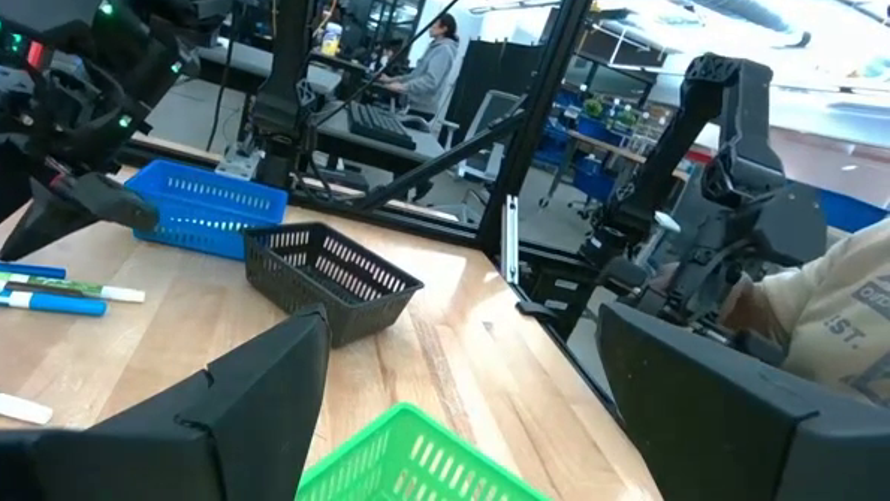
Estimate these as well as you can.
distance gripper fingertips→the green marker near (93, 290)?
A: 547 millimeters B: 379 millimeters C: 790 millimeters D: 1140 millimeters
B: 379 millimeters
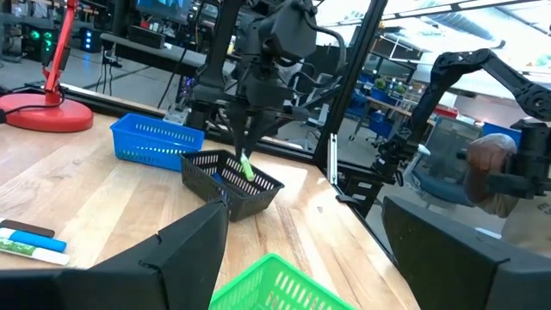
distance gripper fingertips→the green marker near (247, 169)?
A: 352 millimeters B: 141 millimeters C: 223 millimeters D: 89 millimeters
A: 352 millimeters
